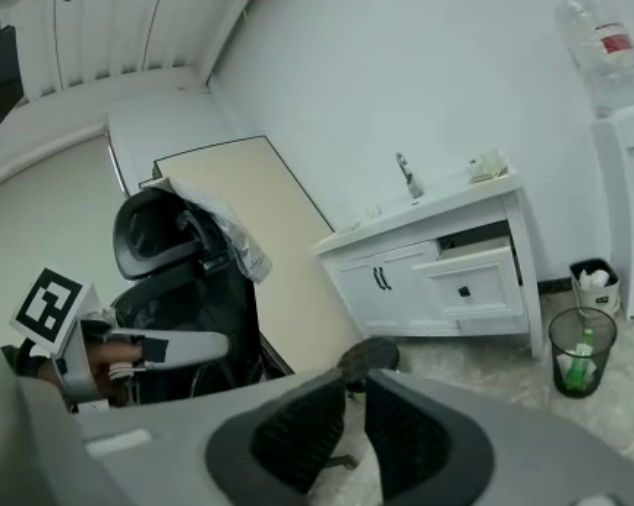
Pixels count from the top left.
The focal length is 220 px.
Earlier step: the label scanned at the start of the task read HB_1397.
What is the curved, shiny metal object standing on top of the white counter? It is a faucet.
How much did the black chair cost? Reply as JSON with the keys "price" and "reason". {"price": null, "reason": "I can't tell the price of the chair from a photo."}
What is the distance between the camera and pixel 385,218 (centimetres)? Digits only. 81.3
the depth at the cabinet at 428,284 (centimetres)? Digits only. 62.2
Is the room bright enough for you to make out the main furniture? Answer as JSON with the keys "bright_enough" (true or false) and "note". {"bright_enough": true, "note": "The room is evenly lit and the main furniture is easy to make out, though the image is a little soft."}
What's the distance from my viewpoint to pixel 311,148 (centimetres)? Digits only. 151.8
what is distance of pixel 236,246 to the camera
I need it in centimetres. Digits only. 51.6
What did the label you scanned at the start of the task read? HB_1397
